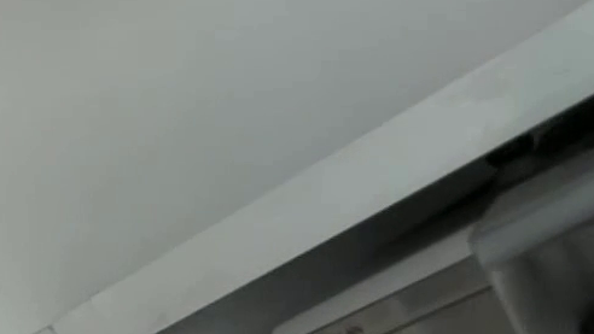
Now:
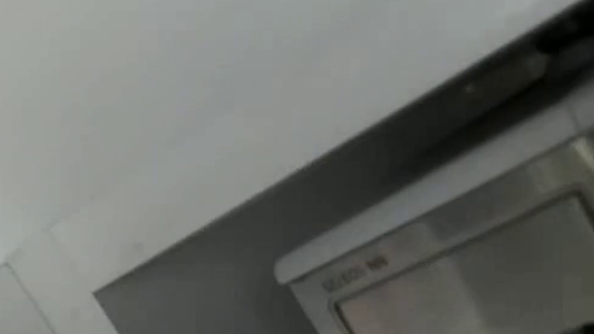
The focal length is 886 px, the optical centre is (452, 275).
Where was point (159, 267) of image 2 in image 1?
[176, 332]
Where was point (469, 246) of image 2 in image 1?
[428, 319]
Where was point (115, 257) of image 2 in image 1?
[142, 323]
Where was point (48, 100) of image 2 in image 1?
[50, 176]
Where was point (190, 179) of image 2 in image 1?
[208, 262]
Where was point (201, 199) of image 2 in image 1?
[216, 278]
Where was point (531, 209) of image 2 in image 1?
[477, 291]
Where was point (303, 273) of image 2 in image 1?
out of view
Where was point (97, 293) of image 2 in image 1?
out of view
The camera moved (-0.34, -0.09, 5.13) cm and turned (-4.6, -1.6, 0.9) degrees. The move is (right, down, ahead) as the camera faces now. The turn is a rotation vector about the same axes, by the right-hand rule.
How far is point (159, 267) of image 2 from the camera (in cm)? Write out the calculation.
Same point in image 1: (176, 332)
Lens distortion: small
Corrected for the turn = (176, 332) rotated by (4.6, 1.6, -0.9) degrees = (204, 265)
Shift in x = 204 − 159 = 45 px
Pixels from centre = 204 − 452 = -248 px
Depth = (focal length × move right − pixels from centre × move ahead) ÷ shift = (886 × (-0.34) − (-248) × 5.13) ÷ 45 = (-301.24 − (-1272.24)) ÷ 45 = 971 ÷ 45 = 21.6 cm
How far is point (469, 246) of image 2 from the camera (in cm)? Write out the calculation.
Same point in image 1: (428, 319)
Lens distortion: small
Corrected for the turn = (428, 319) rotated by (4.6, 1.6, -0.9) degrees = (453, 248)
Shift in x = 453 − 469 = -16 px
Pixels from centre = 453 − 452 = 1 px
Depth = (focal length × move right − pixels from centre × move ahead) ÷ shift = (886 × (-0.34) − 1 × 5.13) ÷ (-16) = (-301.24 − 5.13) ÷ (-16) = -306.37 ÷ (-16) = 19.1 cm
